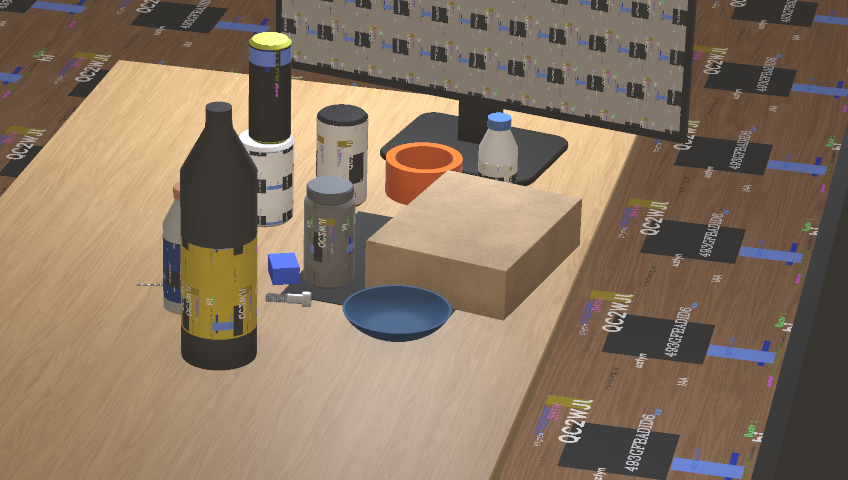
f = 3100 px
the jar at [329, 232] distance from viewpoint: 373 cm
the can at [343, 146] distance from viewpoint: 395 cm
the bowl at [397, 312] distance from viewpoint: 371 cm
